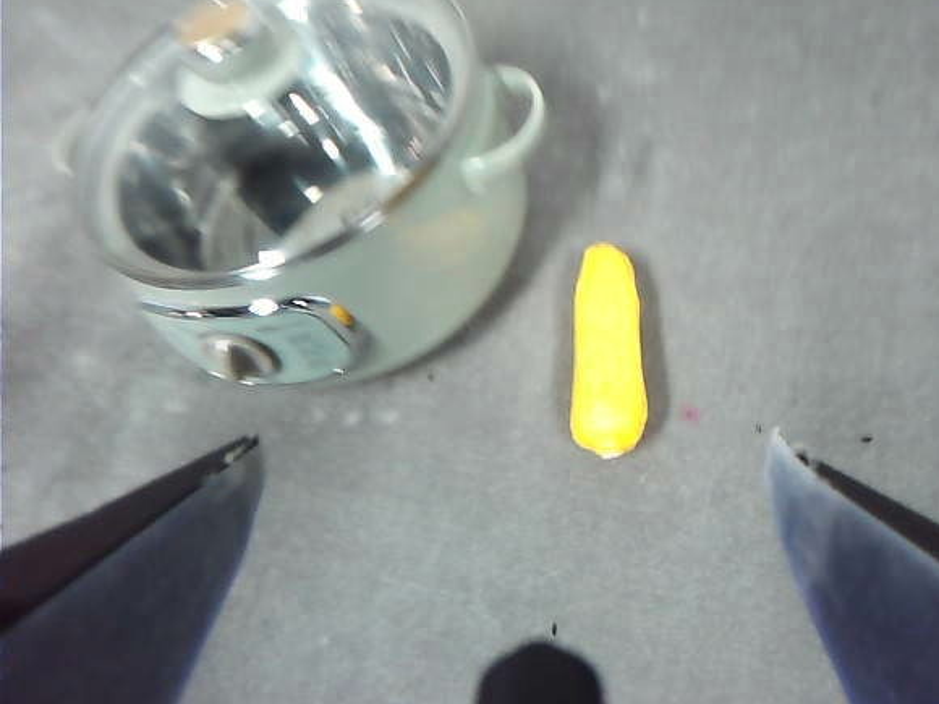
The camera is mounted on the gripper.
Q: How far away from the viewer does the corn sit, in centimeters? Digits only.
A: 39.7
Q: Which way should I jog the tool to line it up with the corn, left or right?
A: right
